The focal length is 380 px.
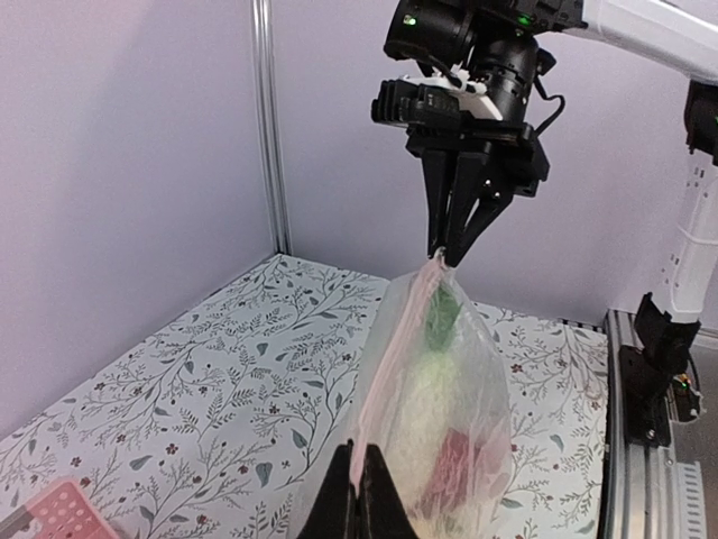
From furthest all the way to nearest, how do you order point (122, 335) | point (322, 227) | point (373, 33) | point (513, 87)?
point (322, 227)
point (373, 33)
point (122, 335)
point (513, 87)

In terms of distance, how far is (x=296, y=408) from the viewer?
0.46 metres

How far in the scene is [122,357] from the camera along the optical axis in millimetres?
545

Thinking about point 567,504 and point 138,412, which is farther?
point 138,412

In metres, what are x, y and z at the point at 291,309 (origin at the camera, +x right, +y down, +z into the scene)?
(-0.114, 0.079, 0.668)

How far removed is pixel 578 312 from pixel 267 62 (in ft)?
2.63

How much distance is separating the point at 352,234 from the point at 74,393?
61.7cm

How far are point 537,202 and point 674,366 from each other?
1.168ft

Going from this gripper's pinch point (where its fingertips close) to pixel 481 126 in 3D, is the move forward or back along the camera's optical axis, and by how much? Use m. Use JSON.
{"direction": "forward", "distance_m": 0.144}

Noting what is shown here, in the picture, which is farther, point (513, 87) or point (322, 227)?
point (322, 227)

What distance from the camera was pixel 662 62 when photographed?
9.15 inches

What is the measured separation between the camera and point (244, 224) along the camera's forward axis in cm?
80.1

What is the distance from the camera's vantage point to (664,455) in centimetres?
32.5

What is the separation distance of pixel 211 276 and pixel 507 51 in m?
0.67

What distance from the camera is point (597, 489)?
1.035 feet

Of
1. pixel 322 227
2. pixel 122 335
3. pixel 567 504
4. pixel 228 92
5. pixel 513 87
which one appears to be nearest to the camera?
pixel 513 87

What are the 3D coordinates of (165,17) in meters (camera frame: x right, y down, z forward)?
(-0.322, -0.419, 0.500)

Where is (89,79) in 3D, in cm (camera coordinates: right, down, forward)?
(-39.2, -27.3, 42.3)

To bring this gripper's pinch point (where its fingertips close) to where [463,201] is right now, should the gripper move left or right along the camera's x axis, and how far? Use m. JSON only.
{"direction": "right", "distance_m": 0.072}

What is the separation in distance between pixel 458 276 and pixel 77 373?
0.71 m

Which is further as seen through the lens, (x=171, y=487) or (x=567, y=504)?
(x=171, y=487)

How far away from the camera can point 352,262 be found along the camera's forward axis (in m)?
0.84

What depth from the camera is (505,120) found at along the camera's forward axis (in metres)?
0.25

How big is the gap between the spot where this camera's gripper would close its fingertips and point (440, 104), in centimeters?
18.1

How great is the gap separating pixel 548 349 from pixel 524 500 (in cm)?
26.7

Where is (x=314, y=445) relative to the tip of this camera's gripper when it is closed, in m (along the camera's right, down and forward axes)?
(-0.048, 0.158, 0.318)

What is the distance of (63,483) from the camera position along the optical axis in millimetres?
252
